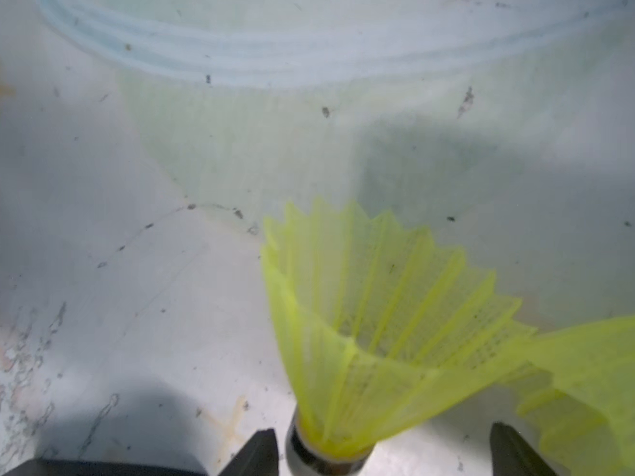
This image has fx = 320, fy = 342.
Operator: What depth does the camera see the spot at pixel [162, 402] at?
Options: 23.3 cm | 14.6 cm
Robot: 14.6 cm
Operator: What's the 3D distance the spot at pixel [257, 435] to the spot at pixel [424, 449]?
Options: 5.5 cm | 2.7 cm
Robot: 5.5 cm
Operator: Estimate the camera's range to the spot at pixel [424, 449].
Options: 17.8 cm | 10.2 cm
Robot: 10.2 cm
Operator: the spot at pixel [67, 63] or the spot at pixel [194, 69] nearer to camera
Options: the spot at pixel [194, 69] | the spot at pixel [67, 63]
Robot: the spot at pixel [194, 69]
Operator: Of the spot at pixel [257, 435] and the spot at pixel [287, 401], which one is farther from the camera?
Options: the spot at pixel [287, 401] | the spot at pixel [257, 435]
Robot: the spot at pixel [287, 401]
Operator: Estimate how far the spot at pixel [595, 191] lies from the spot at pixel [287, 401] in the physical scene.
Options: 25.9 cm | 12.2 cm
Robot: 12.2 cm
Operator: So how far away from us is the spot at pixel [595, 191] in this picture?
Options: 4.6 cm | 8.3 cm
Robot: 8.3 cm
